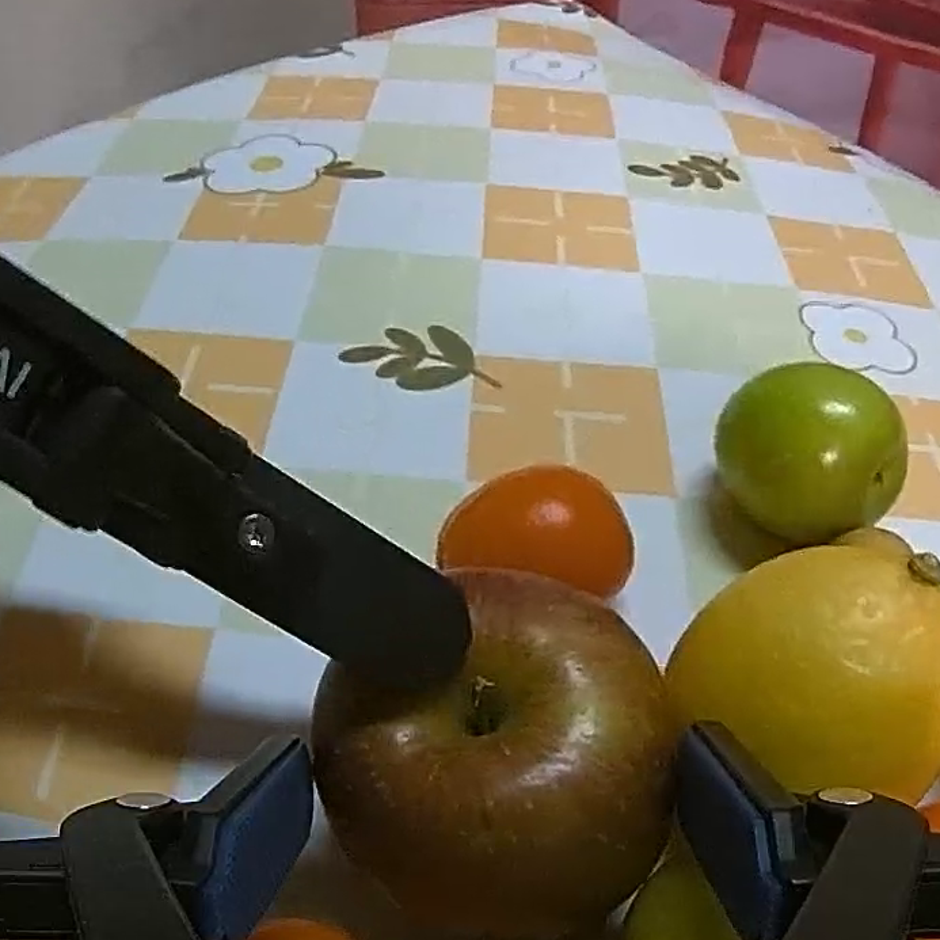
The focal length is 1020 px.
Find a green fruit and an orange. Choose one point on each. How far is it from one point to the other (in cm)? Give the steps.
Green fruit: pixel (810, 448), depth ~ 22.7 cm
Orange: pixel (535, 529), depth ~ 21.3 cm
Offset in the image plane ~ 6.8 cm
Depth offset = 22.7 - 21.3 = 1.4 cm
Total distance = sqrt(offset in the image plane**2 + depth offset**2) = sqrt(6.8**2 + 1.4**2) = 6.9 cm
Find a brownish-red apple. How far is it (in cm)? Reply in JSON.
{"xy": [499, 773], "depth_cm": 13.0}
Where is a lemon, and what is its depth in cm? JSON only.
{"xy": [825, 672], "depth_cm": 16.0}
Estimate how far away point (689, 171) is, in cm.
39.9
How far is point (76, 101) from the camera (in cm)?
113.2
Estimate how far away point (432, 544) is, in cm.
24.9
